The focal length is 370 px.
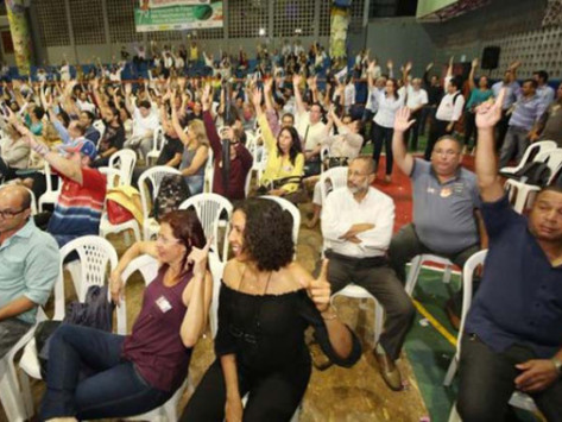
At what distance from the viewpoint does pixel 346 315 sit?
2.99m

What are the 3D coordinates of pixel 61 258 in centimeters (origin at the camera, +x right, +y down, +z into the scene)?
(-127, 27, 206)

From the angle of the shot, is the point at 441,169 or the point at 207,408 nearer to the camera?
the point at 207,408

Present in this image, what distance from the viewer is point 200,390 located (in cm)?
165

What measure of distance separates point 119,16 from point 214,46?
5078 millimetres

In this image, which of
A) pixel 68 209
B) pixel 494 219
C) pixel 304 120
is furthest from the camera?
pixel 304 120

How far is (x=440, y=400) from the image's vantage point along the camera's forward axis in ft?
7.27

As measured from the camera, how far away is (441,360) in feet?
8.30

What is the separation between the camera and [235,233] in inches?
65.8

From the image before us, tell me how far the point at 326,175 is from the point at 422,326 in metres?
1.69

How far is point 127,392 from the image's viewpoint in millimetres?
1576

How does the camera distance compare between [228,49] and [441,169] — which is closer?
[441,169]

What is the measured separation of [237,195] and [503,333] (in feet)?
8.57

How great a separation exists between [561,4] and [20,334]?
32.3 ft

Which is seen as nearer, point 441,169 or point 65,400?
point 65,400

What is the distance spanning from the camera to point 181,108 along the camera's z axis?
584 centimetres

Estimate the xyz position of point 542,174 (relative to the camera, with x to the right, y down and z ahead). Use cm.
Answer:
(264, -37, 391)

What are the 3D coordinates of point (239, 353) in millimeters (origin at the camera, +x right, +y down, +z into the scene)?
(-193, 654, 1685)

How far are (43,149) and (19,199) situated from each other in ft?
2.95

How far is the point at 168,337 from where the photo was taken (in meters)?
1.68

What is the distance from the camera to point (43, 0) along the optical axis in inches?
709

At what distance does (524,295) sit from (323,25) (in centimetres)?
1697

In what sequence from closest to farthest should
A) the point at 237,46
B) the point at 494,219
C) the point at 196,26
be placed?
the point at 494,219, the point at 196,26, the point at 237,46
